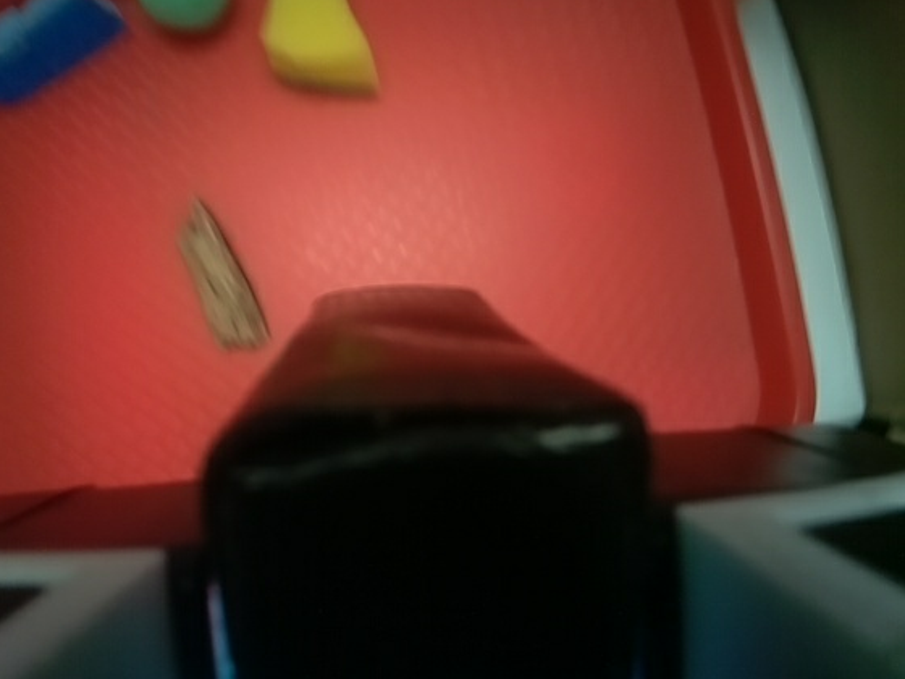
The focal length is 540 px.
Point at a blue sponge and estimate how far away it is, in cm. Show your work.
Location: (34, 42)
Edges: (14, 8), (59, 75)
Apparent span = sqrt((59 - 14)**2 + (75 - 8)**2) = 81 px
Actual span ~ 3.2 cm
Depth = focal length * actual span / apparent span = 540 * 3.2 / 81 = 21.3 cm
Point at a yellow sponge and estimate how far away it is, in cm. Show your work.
Location: (314, 42)
Edges: (260, 37), (348, 5)
Apparent span = sqrt((348 - 260)**2 + (37 - 5)**2) = 94 px
Actual span ~ 3.8 cm
Depth = focal length * actual span / apparent span = 540 * 3.8 / 94 = 21.8 cm
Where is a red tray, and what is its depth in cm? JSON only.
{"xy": [555, 156], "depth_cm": 23.8}
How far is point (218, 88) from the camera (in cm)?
23.2
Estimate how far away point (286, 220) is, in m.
0.232
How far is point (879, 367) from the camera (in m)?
0.238
